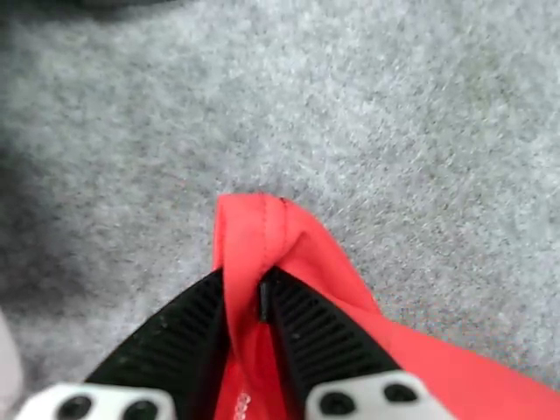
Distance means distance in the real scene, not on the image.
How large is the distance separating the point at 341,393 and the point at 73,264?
0.270 feet

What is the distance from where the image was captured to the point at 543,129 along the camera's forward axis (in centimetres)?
12.6

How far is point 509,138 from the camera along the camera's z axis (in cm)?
12.6

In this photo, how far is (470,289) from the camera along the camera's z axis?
0.14m

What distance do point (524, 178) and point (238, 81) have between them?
0.316 feet

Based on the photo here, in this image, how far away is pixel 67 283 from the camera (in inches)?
4.53

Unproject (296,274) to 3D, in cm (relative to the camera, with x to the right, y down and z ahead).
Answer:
(0.8, 2.1, 12.2)

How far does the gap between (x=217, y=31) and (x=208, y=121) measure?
0.078ft

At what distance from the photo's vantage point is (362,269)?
0.13 metres

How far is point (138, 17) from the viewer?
10.4cm

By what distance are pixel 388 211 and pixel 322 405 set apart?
71mm

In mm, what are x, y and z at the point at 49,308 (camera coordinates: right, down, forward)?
(-64, 30, 116)

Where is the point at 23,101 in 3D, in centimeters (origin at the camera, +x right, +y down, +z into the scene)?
(-6.4, -2.7, 10.4)

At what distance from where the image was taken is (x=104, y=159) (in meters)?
0.11

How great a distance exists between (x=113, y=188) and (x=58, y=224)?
0.71 inches

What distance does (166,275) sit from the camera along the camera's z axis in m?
0.12

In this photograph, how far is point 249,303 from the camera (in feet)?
0.38

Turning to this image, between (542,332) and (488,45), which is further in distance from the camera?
(542,332)

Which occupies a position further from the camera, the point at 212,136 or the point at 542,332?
the point at 542,332

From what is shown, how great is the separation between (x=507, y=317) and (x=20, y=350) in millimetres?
158
